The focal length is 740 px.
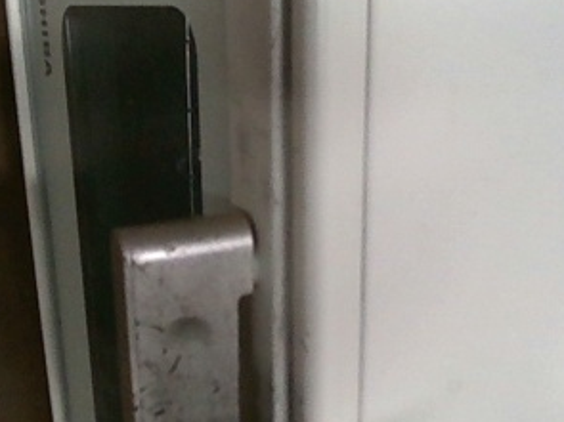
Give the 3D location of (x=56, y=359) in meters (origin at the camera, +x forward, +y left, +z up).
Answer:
(0.299, 0.092, -0.061)

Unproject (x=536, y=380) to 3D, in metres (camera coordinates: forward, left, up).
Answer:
(0.190, -0.066, -0.044)

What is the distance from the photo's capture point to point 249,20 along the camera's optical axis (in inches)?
5.43

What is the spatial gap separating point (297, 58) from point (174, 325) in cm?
5.6

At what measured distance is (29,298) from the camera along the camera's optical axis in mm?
322

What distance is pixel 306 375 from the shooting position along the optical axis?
0.15 m

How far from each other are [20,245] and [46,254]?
3.6 centimetres

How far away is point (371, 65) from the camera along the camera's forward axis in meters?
0.13

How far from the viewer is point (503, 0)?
0.15 m

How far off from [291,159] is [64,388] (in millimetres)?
206

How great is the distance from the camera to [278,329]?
0.483ft

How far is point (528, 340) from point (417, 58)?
0.08 m

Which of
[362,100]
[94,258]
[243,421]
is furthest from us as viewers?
[94,258]

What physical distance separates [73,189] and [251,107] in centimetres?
12.9

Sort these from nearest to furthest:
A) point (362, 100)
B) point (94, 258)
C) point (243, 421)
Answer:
point (362, 100) < point (243, 421) < point (94, 258)

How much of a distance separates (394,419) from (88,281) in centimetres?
13.6

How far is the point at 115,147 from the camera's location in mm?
218

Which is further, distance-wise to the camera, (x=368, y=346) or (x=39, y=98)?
(x=39, y=98)

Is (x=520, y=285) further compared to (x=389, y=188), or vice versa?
(x=520, y=285)

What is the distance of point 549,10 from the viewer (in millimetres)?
158

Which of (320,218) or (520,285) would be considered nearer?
(320,218)

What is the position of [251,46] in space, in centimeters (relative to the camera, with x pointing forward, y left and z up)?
(14.0, 0.6, 3.1)

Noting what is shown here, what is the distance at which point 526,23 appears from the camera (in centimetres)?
15.4
